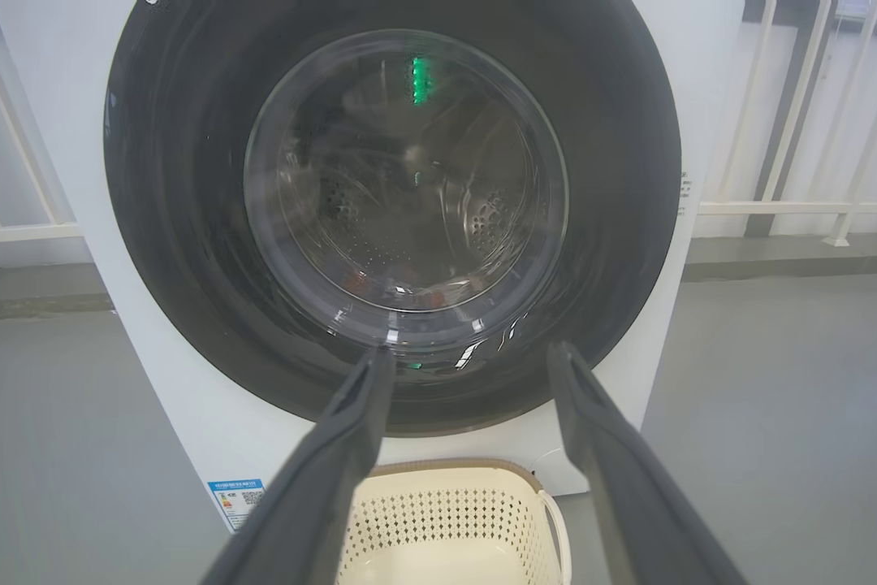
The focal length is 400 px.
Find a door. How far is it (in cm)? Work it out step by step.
Pixel: (613, 161)
Opposite edges: (118, 218), (675, 218)
Span in the image = 675 - 118 = 557 px
Actual span ~ 46.6 cm
Depth = focal length * actual span / span in the image = 400 * 46.6 / 557 = 33.5 cm
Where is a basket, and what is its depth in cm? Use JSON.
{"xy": [450, 467], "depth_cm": 49.7}
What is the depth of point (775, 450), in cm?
66.9
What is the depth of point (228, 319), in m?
0.355
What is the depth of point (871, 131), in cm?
111.7
